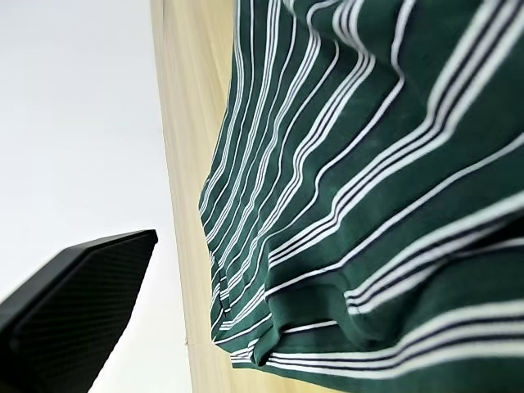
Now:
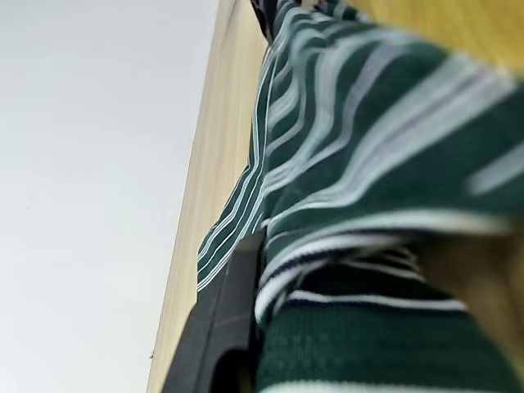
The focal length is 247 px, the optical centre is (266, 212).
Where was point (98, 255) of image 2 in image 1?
hidden
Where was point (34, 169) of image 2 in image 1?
[24, 214]
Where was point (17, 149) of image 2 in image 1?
[1, 199]
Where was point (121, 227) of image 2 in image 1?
hidden
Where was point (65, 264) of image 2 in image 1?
hidden
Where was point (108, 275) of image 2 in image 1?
hidden
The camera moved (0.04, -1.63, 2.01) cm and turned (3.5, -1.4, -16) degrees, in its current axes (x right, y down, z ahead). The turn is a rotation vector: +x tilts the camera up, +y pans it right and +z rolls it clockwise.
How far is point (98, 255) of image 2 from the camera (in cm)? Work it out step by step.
Same point in image 1: hidden, so can't triangulate
Estimated depth ≈ 58.5 cm
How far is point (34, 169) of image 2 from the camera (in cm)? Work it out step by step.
Same point in image 1: (24, 214)
Lens distortion: small
Without the rotation = (24, 214) rotated by (-3.5, 1.4, 16) degrees = (43, 165)
Shift in x = 43 - 34 = 9 px, too small to triangulate
Estimated depth ≈ 57.4 cm
